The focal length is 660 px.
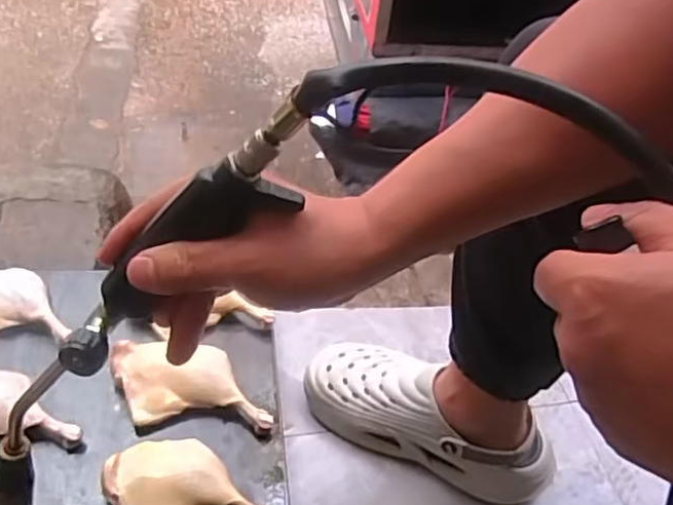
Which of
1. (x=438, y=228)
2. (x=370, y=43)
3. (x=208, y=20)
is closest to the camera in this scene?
(x=438, y=228)

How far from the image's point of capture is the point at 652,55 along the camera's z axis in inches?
12.80

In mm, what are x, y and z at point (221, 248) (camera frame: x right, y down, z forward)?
(-54, -2, 306)

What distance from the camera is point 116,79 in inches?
88.53

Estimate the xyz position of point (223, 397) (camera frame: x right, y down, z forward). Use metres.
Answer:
(-0.114, 0.147, 0.662)

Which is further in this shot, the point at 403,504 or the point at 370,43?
the point at 370,43

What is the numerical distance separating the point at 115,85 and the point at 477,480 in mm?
1955

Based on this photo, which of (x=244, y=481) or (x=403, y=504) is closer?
(x=244, y=481)

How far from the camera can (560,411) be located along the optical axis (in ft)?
2.583

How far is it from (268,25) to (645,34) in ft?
8.474

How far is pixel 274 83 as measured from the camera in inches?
91.20

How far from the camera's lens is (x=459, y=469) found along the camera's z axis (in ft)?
2.304

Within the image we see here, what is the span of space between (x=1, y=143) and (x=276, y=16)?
1324mm

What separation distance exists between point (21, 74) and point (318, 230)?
223.5 centimetres

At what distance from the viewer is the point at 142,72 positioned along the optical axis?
2.296 meters

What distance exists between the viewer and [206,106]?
7.193ft

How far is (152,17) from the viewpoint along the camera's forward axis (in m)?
2.641

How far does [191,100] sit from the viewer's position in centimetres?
221.7

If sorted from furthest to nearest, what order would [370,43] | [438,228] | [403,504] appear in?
[370,43] > [403,504] > [438,228]

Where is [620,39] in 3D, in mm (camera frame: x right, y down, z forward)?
(137, -103, 329)

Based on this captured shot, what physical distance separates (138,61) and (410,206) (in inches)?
88.23

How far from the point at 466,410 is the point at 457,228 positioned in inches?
14.06

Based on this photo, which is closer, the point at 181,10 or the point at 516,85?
the point at 516,85
